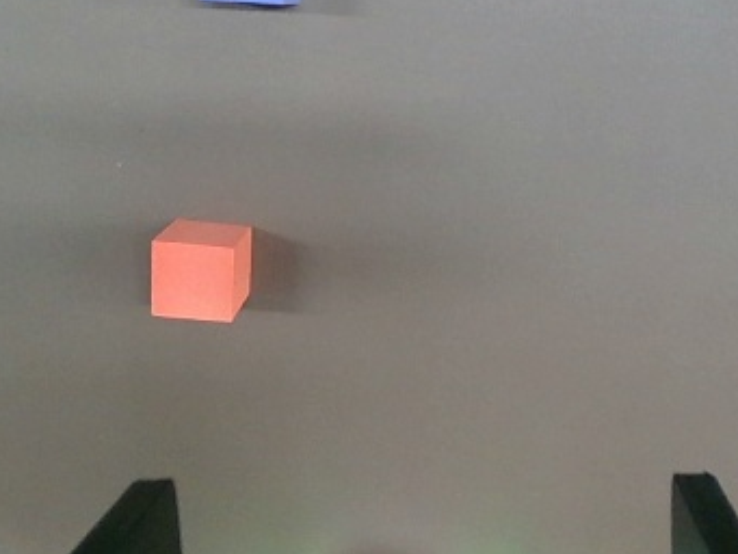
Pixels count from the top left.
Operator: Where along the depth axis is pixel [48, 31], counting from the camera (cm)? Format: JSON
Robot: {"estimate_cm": 66.4}
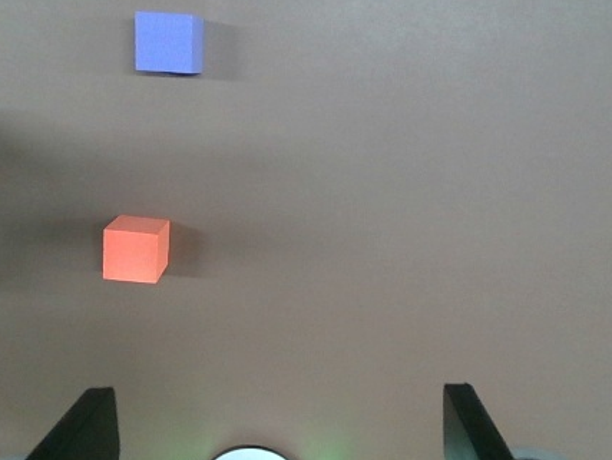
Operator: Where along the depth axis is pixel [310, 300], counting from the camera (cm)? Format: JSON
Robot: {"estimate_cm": 71.4}
